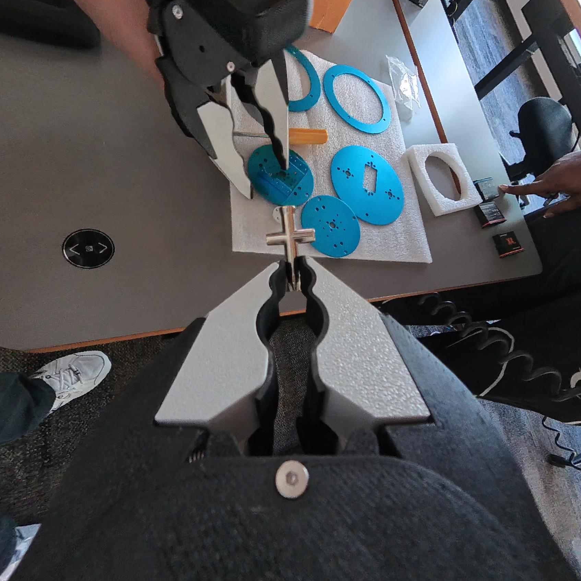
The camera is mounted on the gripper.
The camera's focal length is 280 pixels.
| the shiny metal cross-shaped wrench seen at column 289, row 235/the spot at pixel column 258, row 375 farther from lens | shiny metal cross-shaped wrench seen at column 289, row 235 |
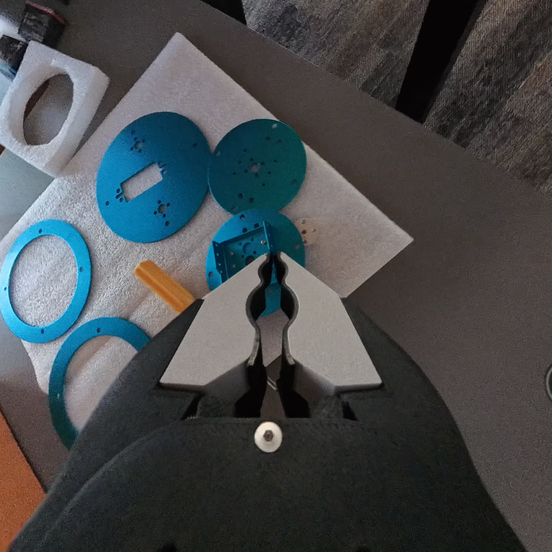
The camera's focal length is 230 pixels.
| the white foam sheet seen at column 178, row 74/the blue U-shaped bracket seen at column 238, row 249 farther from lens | white foam sheet |
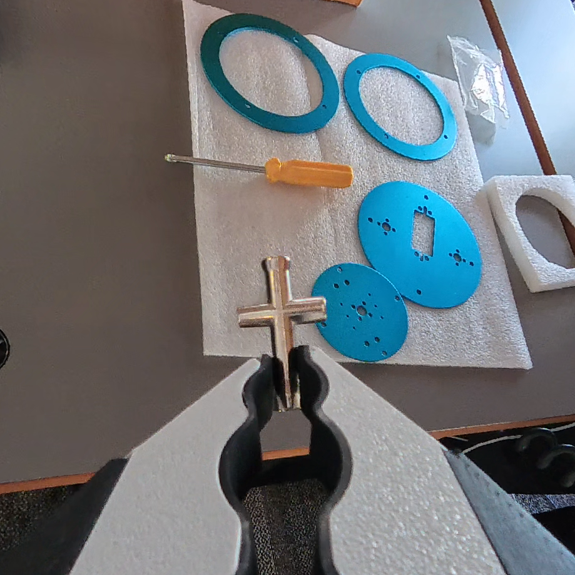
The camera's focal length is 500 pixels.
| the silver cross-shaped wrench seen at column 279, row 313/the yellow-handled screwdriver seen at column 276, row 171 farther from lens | yellow-handled screwdriver |
